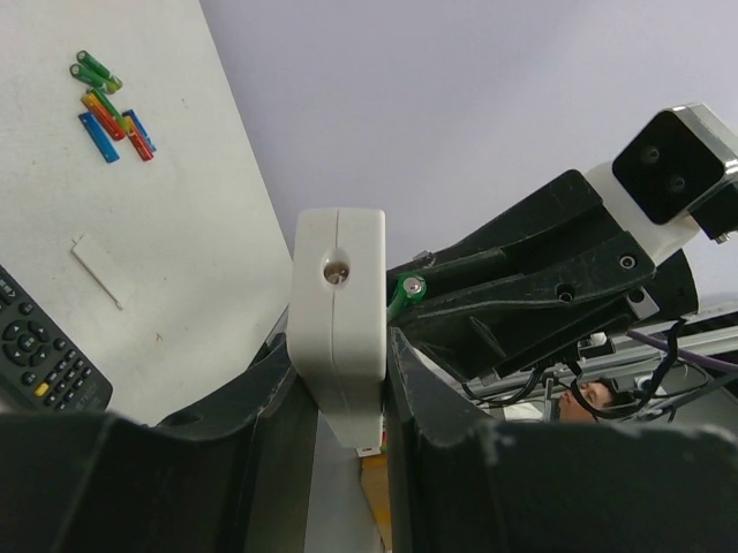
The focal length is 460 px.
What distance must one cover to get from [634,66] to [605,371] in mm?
516

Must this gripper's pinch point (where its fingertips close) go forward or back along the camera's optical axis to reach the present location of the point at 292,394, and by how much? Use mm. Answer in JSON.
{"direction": "back", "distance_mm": 56}

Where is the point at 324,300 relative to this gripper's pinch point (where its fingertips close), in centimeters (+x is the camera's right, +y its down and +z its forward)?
(-0.3, -1.3, -6.0)

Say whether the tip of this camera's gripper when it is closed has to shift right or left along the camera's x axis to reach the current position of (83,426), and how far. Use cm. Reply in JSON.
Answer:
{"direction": "left", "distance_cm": 1.6}

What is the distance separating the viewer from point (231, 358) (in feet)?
1.697

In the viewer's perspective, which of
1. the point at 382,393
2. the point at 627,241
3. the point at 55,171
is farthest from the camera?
the point at 55,171

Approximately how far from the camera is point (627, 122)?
734 mm

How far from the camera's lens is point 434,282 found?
0.605ft

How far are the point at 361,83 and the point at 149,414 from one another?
0.596m

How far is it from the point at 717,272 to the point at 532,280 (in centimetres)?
84.7

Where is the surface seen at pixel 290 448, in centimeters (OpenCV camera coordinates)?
(-1.5, 3.4, 9.1)

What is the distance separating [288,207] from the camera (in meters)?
0.816

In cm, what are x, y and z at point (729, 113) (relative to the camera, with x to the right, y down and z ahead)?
(58.4, -27.1, 72.2)

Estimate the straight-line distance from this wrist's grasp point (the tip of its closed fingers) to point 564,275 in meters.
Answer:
0.101

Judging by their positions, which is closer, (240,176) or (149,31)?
(149,31)

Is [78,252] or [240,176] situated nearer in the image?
[78,252]

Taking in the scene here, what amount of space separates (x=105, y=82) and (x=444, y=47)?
1.685ft

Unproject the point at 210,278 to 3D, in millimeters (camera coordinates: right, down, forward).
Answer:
(-178, -4, 517)

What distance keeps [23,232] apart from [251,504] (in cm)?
31.9

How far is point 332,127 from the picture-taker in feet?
2.510

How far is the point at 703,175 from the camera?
19.1cm

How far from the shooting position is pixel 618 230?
20.8cm

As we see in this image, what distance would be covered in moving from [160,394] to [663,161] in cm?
39.1

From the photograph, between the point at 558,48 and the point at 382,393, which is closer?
the point at 382,393

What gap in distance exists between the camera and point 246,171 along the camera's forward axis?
0.705 m

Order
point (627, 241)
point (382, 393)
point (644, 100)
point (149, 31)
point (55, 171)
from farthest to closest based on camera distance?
point (644, 100) > point (149, 31) > point (55, 171) > point (627, 241) > point (382, 393)

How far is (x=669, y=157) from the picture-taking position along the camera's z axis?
0.201 meters
